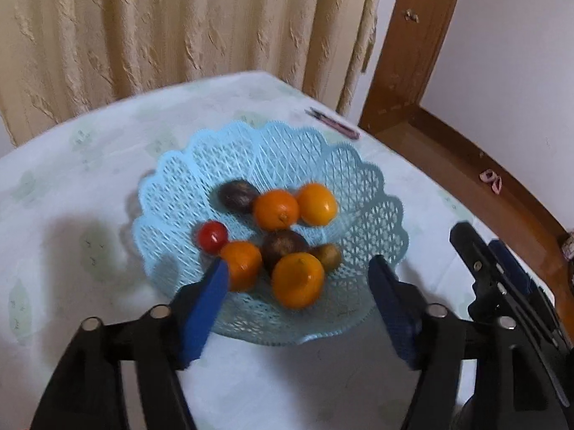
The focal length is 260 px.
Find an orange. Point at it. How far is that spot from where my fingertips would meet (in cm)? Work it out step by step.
Where the fingertips would meet: at (298, 260), depth ≈ 13.1 cm
Orange: at (297, 278), depth ≈ 16.2 cm
Forward = object depth - fingertip depth = 16.2 - 13.1 = 3.1 cm
Right of the fingertips ≈ -0.1 cm
Down from the fingertips ≈ 2.1 cm
Distance = sqrt(forward^2 + right^2 + down^2) = sqrt(3.1^2 + (-0.1)^2 + 2.1^2) = 3.7 cm
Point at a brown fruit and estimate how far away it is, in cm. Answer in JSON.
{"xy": [327, 254], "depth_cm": 19.6}
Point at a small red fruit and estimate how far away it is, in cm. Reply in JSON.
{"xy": [213, 235], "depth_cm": 19.3}
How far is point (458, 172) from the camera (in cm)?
186.2
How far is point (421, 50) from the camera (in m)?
1.554
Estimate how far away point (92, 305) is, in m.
0.148
